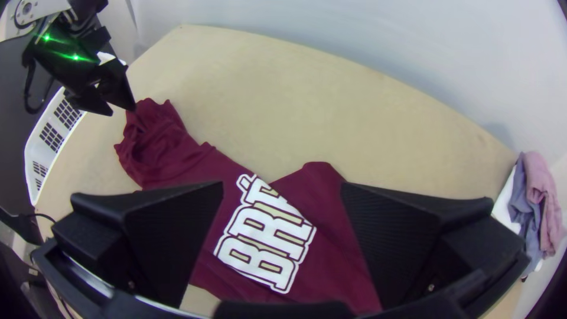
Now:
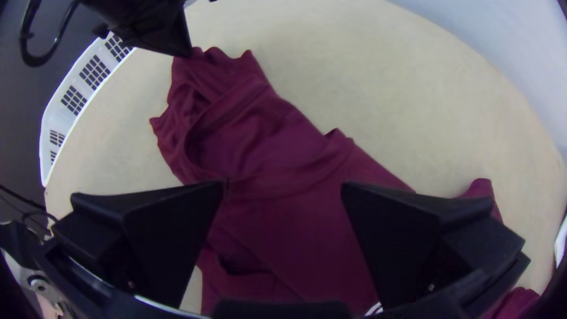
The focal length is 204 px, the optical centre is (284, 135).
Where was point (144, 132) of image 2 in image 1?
[110, 154]
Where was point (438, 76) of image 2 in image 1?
[298, 94]
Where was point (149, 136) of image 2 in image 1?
[113, 156]
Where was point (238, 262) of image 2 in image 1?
hidden
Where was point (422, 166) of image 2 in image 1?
[266, 158]
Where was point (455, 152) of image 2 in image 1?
[301, 147]
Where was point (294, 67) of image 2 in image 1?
[193, 106]
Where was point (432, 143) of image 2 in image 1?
[278, 142]
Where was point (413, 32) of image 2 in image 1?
[288, 63]
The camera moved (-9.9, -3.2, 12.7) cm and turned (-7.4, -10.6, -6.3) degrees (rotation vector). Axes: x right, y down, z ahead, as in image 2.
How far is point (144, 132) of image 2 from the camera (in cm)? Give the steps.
In image 1: (110, 154)
Lens distortion: too large to triangulate
Estimated depth ≈ 20.4 cm
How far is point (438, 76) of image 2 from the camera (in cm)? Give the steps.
In image 1: (298, 94)
Lens distortion: too large to triangulate
Estimated depth ≈ 19.4 cm
